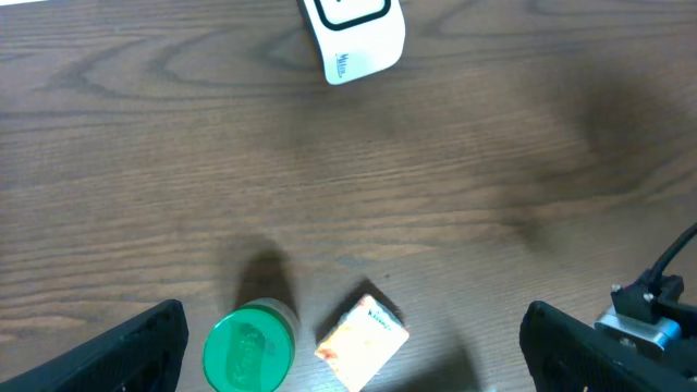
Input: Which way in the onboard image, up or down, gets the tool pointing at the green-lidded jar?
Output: down
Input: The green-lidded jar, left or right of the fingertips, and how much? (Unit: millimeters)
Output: left by 72
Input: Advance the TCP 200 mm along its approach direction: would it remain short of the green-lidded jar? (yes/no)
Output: no
